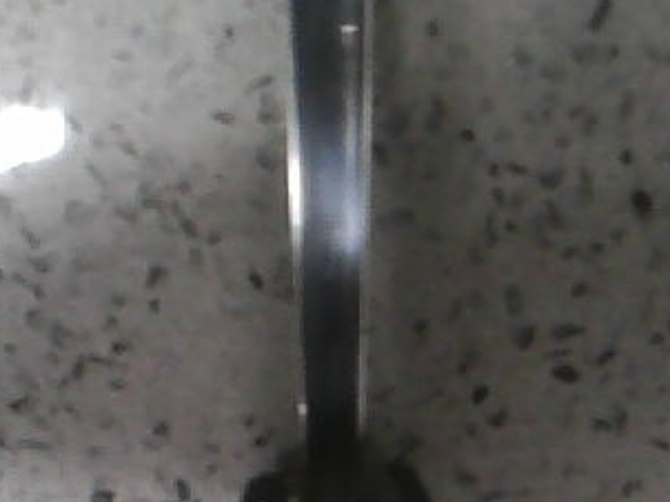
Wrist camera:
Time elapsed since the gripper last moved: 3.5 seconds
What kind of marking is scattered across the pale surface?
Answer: Dark, irregular speckles
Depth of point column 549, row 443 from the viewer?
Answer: Approximately 125 millimetres.
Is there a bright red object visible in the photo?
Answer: No
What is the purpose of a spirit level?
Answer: A spirit level is used to check whether a surface is perfectly horizontal or vertical.
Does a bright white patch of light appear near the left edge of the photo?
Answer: Yes
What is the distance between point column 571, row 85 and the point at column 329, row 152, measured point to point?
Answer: I'd say 25 millimetres.
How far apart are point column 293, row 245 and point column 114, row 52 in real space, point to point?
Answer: Estimated: 26 millimetres.
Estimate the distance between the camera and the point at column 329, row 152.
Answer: Somewhere near 110 millimetres.
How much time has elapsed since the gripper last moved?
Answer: The elapsed time since the gripper last moved is 3.5 seconds.
